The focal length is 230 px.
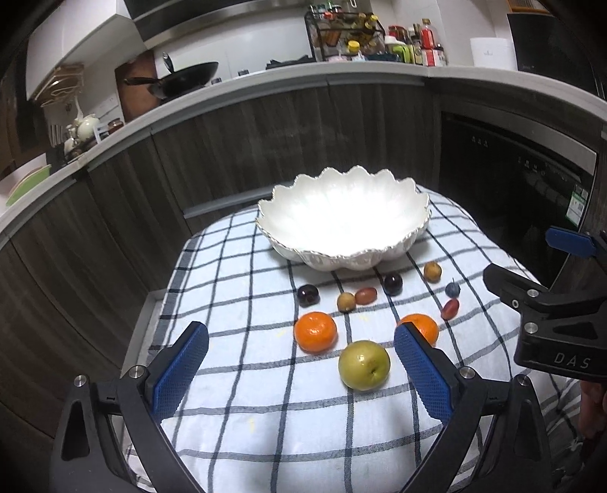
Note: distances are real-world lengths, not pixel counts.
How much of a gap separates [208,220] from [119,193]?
0.392 metres

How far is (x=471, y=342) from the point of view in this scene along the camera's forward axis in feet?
0.642

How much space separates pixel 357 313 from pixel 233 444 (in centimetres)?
20.4

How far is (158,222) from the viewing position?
30.36 inches

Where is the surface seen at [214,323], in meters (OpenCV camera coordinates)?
(-0.116, 0.087, 0.289)

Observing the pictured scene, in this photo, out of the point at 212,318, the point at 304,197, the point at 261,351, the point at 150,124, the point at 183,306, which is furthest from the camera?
the point at 150,124

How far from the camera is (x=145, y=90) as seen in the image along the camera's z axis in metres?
0.801

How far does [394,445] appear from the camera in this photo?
0.463 feet

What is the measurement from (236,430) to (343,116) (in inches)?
31.38

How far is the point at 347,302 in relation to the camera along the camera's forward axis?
0.880ft

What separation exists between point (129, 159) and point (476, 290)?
985 millimetres

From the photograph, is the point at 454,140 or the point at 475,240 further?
the point at 454,140

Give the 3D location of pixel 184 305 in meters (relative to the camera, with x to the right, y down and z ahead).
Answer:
(-0.177, 0.072, 0.319)

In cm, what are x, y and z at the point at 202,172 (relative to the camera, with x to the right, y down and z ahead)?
(-32.9, -28.8, 69.3)

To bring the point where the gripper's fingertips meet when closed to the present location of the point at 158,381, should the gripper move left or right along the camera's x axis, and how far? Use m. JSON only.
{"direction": "left", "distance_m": 0.049}

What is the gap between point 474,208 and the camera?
1.979 ft

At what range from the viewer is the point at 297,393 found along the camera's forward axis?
203mm

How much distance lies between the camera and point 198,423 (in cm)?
18.1

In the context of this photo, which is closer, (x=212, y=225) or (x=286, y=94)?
(x=212, y=225)

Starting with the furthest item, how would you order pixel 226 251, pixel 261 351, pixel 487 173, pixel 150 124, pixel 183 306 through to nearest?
pixel 150 124
pixel 487 173
pixel 226 251
pixel 183 306
pixel 261 351

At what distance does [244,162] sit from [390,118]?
0.515 meters

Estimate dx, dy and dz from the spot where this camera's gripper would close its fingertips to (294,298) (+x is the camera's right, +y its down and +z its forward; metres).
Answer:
(-0.008, 0.018, 0.175)

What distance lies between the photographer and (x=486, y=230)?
0.570 metres

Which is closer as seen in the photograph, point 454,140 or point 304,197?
point 304,197

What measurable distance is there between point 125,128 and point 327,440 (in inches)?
35.92

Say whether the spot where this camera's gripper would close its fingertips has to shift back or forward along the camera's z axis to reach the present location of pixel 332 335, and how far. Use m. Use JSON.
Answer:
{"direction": "forward", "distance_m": 0.099}

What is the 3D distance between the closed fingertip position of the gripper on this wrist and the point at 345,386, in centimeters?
12.2
